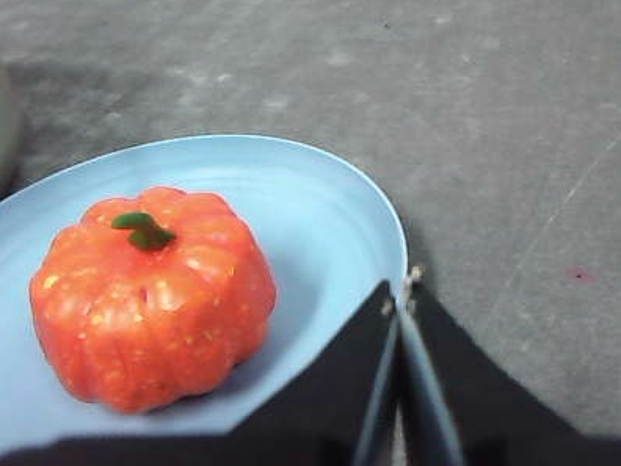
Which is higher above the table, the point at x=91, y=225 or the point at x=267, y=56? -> The point at x=91, y=225
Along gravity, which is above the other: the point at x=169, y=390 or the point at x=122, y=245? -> The point at x=122, y=245
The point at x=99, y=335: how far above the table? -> 5.0cm
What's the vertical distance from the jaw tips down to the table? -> 11.5cm
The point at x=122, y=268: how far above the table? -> 5.8cm
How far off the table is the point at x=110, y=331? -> 5.1cm
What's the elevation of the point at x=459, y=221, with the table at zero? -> 0.0cm
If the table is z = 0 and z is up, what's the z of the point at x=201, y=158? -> 1.7cm
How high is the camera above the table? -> 21.4cm
